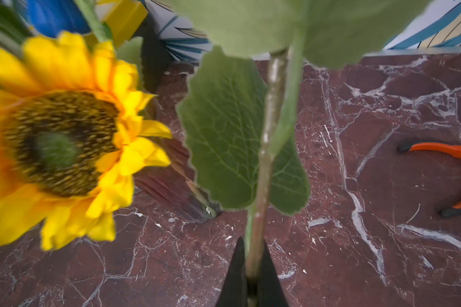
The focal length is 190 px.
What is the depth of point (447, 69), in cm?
35.5
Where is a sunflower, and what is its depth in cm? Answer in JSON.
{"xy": [67, 128], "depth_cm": 9.6}
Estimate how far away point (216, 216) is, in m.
0.335
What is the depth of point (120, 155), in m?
0.100
